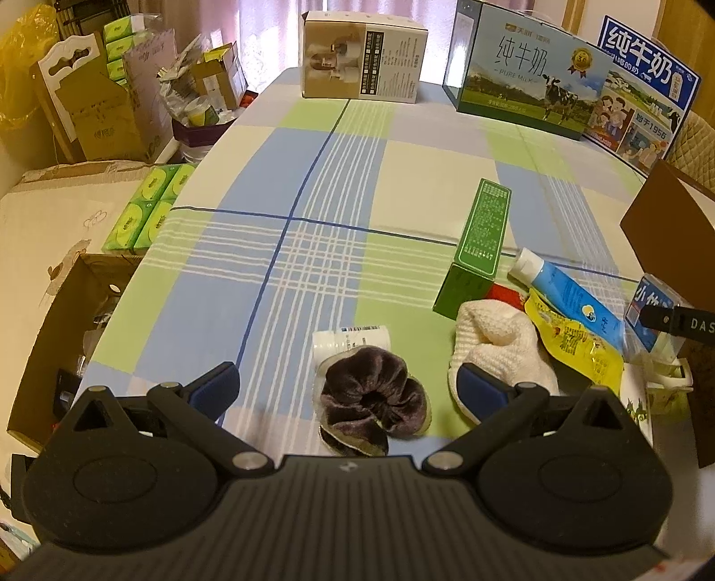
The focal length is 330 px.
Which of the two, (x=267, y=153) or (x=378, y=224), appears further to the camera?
(x=267, y=153)

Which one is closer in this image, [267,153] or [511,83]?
[267,153]

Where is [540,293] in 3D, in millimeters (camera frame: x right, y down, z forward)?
(159, 7, 246)

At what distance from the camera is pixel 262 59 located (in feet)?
3.872

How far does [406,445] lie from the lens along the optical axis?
0.585 ft

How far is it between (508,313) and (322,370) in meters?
0.111

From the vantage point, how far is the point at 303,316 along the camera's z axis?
0.230 meters

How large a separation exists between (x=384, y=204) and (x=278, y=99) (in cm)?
28.2

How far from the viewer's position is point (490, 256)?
8.03 inches

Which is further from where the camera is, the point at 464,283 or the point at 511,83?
the point at 511,83

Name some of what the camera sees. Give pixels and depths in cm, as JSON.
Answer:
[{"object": "cream knitted cloth", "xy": [500, 344], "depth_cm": 17.6}, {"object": "dark velvet scrunchie", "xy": [370, 405], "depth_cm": 16.4}]

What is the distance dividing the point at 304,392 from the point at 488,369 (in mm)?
109

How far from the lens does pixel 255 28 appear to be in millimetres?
1068

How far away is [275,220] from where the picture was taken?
11.29 inches

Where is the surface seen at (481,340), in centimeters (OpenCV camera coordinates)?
(8.1, 3.4, 19.2)

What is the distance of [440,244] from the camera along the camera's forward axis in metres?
0.283

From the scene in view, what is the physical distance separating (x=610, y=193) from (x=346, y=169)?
0.405 m

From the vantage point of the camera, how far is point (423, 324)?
0.763 ft
